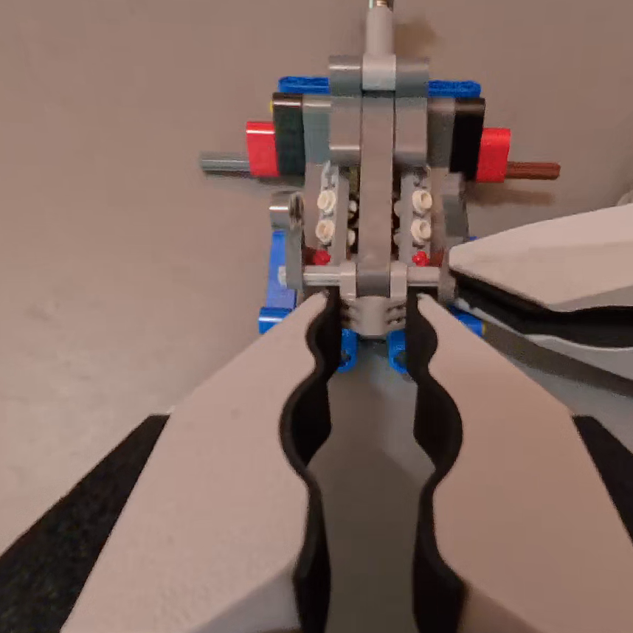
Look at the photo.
What is the direct line distance between point (x=195, y=295) and point (x=168, y=483)? (Unit: metres) Leave out the unit. -> 0.097
Can you estimate how far point (x=379, y=552) is from point (x=478, y=482)? (Unit: metres) Leave out the unit. -> 0.092
How far does the camera sit from point (x=168, y=483)? (Unit: metres) Leave out the unit. -> 0.084
Looking at this photo, what's the depth of point (x=52, y=128)? (Unit: metres) Leave out the unit. -> 0.184
Point (x=167, y=544) is how far from the camera? (Unit: metres) Leave out the unit. -> 0.075
